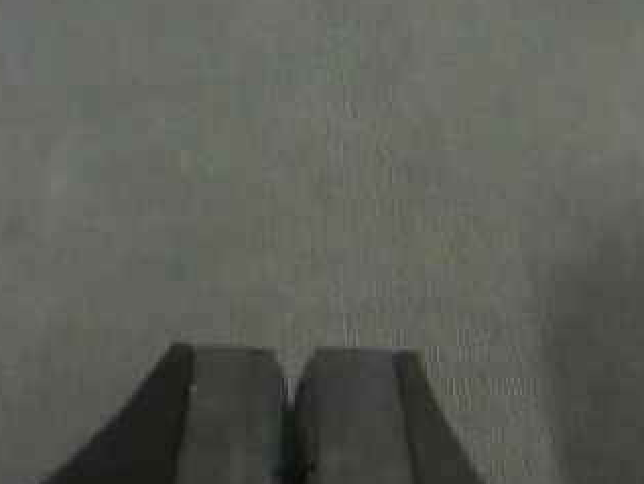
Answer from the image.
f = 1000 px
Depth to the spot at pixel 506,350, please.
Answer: 416 millimetres
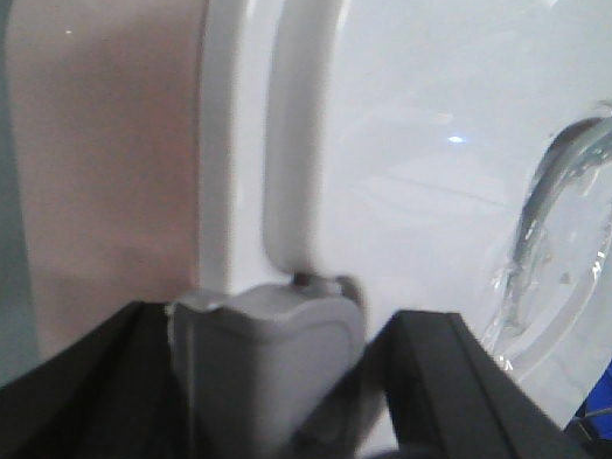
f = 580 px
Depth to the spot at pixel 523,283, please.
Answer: 207 millimetres
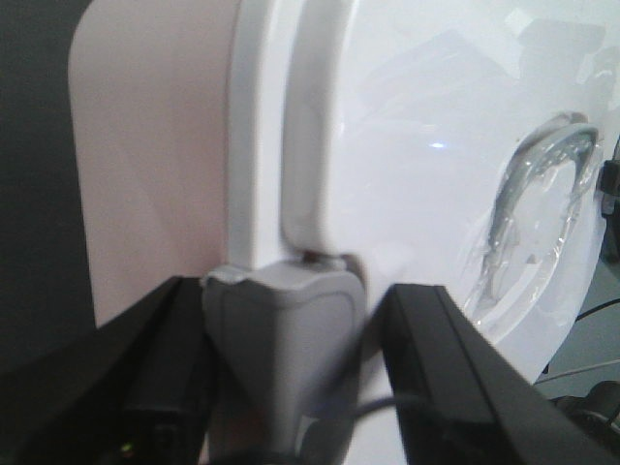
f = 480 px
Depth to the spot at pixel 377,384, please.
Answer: 122 millimetres
